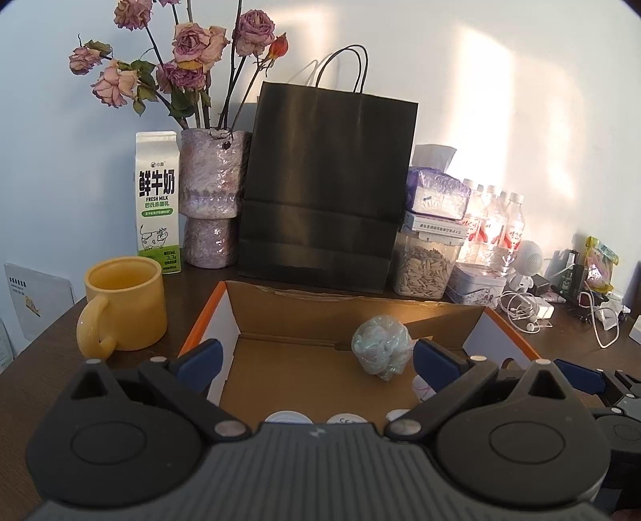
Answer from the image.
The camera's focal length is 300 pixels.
The yellow mug @ [123, 315] or the black paper bag @ [321, 216], which is larger in reality?
the black paper bag
If the yellow mug @ [123, 315] were picked up and set down at the black paper bag @ [321, 216], which way would it have moved across the image: left or right?
right
From where the camera sits, is the black paper bag @ [321, 216] farther or closer than the yellow mug @ [123, 315]?
farther
Which way, up or down in the image, would the yellow mug @ [123, 315] have to slide to end up at the black paper bag @ [321, 216]?
up
